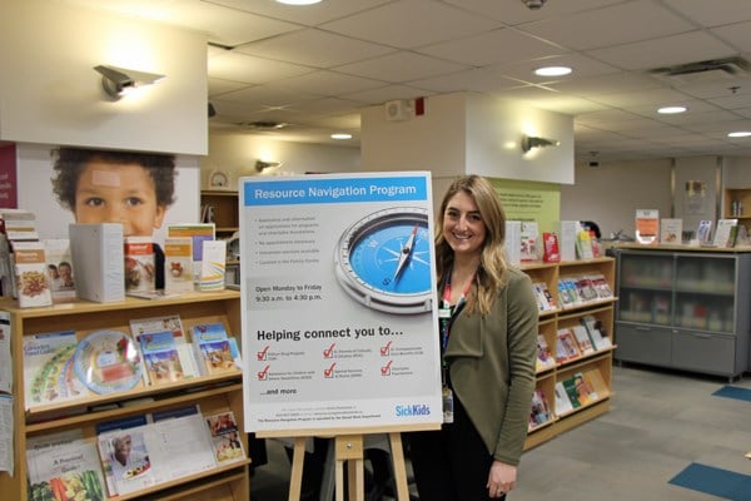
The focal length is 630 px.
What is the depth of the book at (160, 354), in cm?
279.9
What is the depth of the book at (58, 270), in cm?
266.2
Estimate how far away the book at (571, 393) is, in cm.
504.5
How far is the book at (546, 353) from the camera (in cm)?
468.4
